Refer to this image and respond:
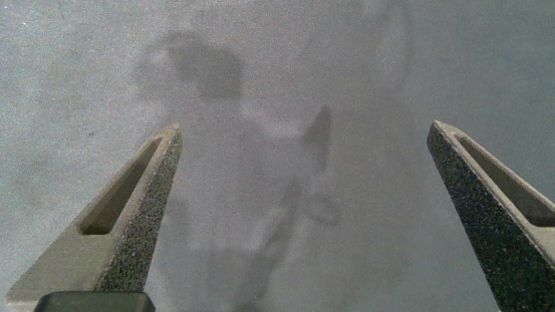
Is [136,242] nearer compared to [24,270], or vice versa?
[136,242]

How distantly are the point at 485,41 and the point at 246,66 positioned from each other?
18.3 cm

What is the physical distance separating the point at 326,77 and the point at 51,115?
17.2cm

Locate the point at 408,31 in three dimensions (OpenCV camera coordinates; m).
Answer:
(0.093, -0.088, 0.226)

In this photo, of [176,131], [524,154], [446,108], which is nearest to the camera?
[176,131]

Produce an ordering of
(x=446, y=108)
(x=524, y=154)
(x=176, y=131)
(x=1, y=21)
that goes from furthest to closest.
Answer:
(x=524, y=154) → (x=446, y=108) → (x=1, y=21) → (x=176, y=131)

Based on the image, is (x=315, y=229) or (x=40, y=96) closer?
(x=40, y=96)

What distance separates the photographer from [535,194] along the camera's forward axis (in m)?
0.087

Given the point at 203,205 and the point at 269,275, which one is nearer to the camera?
the point at 203,205

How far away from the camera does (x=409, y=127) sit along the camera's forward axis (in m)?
0.249

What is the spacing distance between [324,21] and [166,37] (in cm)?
10.1

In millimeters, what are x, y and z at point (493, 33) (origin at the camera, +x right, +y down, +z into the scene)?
(164, -93, 242)

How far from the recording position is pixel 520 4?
24.1cm

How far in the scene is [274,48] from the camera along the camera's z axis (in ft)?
0.684

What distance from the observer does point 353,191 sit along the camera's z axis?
25.4 cm

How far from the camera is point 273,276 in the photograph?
0.851ft

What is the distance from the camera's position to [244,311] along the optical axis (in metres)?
0.262

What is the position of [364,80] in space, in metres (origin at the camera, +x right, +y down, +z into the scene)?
(0.062, -0.054, 0.229)

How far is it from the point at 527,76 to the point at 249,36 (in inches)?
9.03

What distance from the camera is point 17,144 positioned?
0.625 feet

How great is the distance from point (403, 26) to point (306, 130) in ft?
0.327

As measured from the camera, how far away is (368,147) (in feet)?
0.806

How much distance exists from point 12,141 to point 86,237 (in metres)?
0.162
